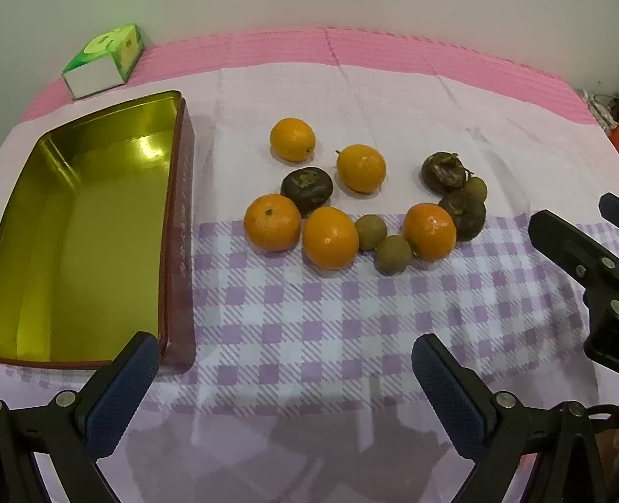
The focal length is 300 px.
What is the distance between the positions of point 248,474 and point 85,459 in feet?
0.43

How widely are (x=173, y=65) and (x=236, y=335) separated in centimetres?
39.3

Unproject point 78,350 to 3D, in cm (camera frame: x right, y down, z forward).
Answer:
(-16.6, 7.4, 16.1)

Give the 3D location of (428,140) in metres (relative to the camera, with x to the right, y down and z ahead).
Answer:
(0.124, -0.113, 0.276)

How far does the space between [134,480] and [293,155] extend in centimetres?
27.2

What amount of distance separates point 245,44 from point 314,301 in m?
0.40

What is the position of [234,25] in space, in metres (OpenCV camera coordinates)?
(-0.117, -0.376, 0.381)

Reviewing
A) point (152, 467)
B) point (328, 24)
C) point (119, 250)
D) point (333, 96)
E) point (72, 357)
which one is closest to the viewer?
point (152, 467)

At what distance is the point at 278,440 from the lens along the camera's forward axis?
15.1 cm

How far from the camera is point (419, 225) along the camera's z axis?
7.43 inches

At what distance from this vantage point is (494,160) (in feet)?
0.89

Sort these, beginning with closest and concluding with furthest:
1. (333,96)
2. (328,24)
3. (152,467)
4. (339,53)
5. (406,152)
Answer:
1. (152,467)
2. (406,152)
3. (333,96)
4. (339,53)
5. (328,24)

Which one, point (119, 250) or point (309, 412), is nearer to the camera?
point (309, 412)

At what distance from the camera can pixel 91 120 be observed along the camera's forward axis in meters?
0.22

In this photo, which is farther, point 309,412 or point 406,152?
point 406,152

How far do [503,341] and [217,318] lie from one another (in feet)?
0.68

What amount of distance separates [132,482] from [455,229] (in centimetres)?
27.9

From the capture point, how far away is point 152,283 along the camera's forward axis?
7.52 inches

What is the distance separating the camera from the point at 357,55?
0.36 m

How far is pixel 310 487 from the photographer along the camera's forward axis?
137mm

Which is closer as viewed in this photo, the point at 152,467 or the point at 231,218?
the point at 152,467

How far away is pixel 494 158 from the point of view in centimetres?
27.2

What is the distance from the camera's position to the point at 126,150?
0.825 ft
